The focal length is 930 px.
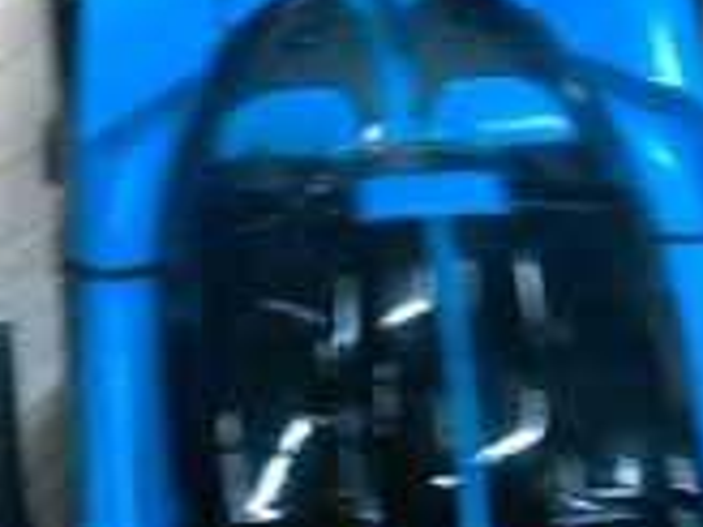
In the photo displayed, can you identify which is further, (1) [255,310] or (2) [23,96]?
(2) [23,96]

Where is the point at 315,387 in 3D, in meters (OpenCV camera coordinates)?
(-0.003, 0.010, 0.072)

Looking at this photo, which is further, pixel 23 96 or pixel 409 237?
pixel 23 96

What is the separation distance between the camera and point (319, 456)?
71 mm

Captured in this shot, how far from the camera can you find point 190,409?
0.074m

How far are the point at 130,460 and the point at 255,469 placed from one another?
1.1 cm

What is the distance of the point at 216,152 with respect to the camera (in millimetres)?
82

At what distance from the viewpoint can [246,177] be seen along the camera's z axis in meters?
0.080

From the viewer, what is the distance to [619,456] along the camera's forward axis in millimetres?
72

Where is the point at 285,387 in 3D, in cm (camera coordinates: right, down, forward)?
(-0.5, 1.0, 7.3)

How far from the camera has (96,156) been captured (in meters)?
0.083

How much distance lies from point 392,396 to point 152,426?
0.065 feet

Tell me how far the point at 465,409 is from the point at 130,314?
2.9cm

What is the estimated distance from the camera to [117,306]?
78 millimetres

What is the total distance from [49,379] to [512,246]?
5.6 cm

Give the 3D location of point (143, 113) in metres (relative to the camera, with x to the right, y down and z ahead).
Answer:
(-0.019, -0.013, 0.084)

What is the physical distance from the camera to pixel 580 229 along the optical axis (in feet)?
0.258

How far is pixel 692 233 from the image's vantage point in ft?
0.268

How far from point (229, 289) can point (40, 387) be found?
0.038 m
